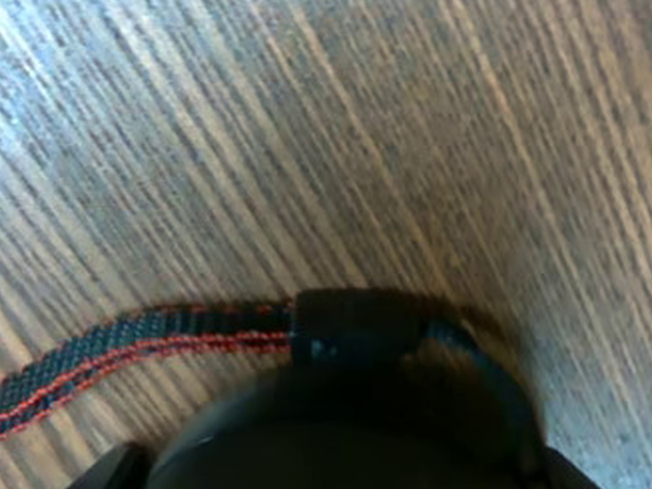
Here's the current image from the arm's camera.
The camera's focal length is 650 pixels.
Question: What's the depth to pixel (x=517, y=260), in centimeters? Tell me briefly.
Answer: Pixel (x=517, y=260) sits 8.7 centimeters from the camera.

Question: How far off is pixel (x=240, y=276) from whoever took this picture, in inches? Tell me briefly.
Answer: From the lens, pixel (x=240, y=276) is about 3.5 inches away.

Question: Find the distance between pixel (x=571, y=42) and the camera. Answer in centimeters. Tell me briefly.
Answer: In camera coordinates, pixel (x=571, y=42) has a depth of 7.7 centimeters.

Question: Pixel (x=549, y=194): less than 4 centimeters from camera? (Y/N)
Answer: N

